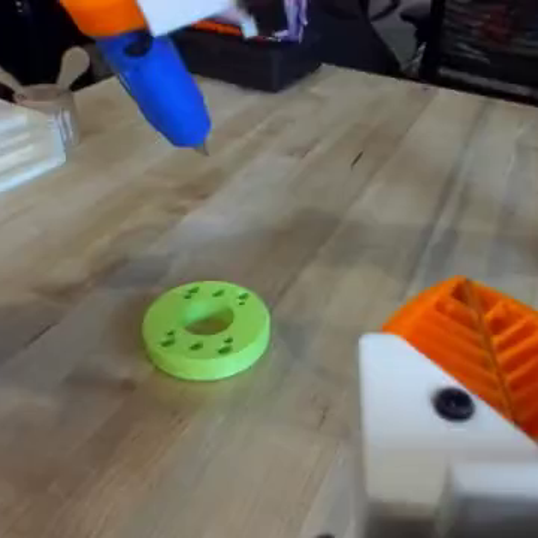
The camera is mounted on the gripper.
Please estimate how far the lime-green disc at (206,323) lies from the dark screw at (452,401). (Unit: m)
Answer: Roughly 0.312 meters.
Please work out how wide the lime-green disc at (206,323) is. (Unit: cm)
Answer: Best guess: 8.8 centimeters.
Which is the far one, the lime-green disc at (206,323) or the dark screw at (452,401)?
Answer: The lime-green disc is the farther one.
